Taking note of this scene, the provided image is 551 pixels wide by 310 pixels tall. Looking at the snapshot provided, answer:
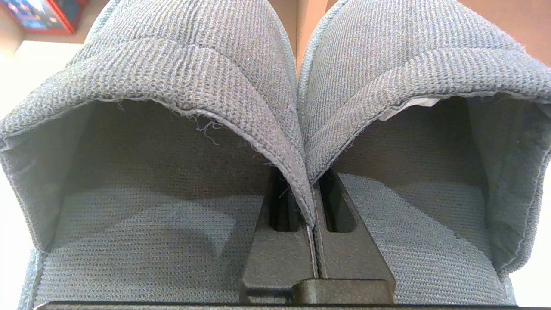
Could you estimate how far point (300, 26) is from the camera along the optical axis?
2.352ft

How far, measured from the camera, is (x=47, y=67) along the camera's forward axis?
2.478 feet

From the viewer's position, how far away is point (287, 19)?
31.60 inches
